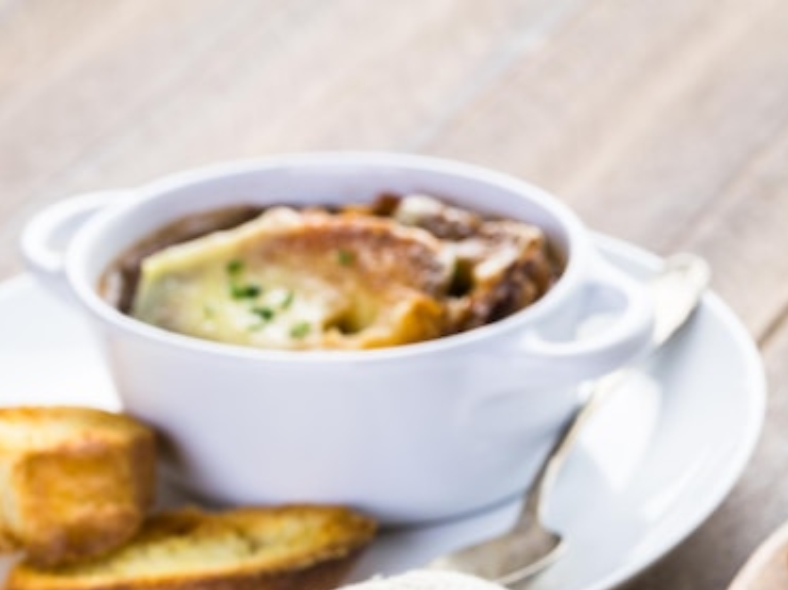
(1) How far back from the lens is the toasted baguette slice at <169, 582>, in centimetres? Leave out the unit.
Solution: 81.3
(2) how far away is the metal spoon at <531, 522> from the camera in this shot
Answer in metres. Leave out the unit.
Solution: 0.861
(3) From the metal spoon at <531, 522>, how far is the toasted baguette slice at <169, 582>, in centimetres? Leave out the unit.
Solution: 10.6
